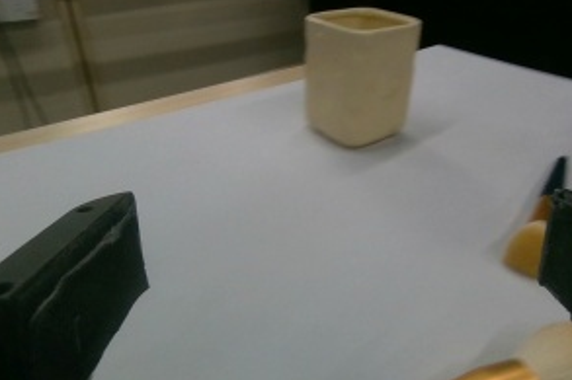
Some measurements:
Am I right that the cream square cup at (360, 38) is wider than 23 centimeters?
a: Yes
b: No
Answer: b
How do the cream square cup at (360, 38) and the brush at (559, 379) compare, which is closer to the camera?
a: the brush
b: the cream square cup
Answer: a
